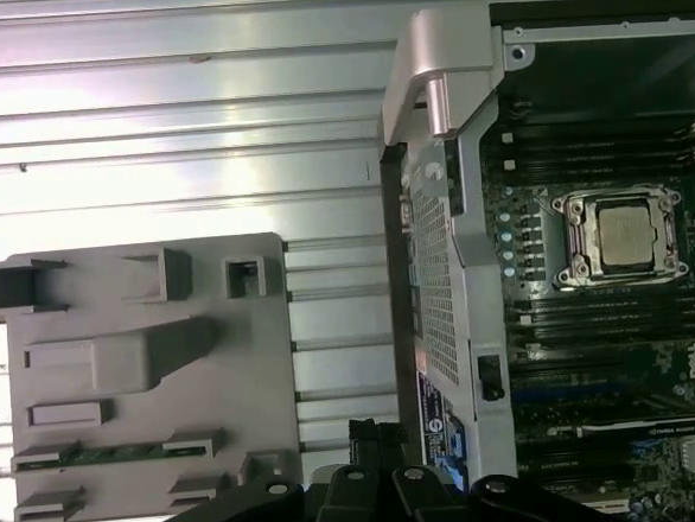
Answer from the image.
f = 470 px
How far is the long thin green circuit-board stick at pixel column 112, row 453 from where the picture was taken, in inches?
13.8 in.

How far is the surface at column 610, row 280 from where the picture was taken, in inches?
14.1 in.

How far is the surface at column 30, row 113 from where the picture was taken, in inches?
14.8 in.

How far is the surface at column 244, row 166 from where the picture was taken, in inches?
14.8 in.

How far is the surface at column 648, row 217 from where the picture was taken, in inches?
14.0 in.

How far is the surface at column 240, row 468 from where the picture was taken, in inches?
14.1 in.

